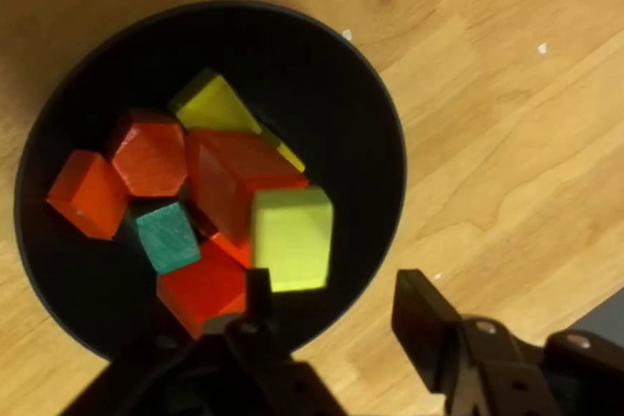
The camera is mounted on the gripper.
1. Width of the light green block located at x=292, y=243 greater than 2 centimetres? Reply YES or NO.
YES
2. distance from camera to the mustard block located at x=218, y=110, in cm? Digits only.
24.1
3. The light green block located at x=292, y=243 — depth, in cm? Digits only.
19.7
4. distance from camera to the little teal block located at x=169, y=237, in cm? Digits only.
25.0
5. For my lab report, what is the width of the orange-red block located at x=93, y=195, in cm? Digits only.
3.4
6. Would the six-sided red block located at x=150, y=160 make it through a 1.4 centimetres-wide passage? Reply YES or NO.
NO
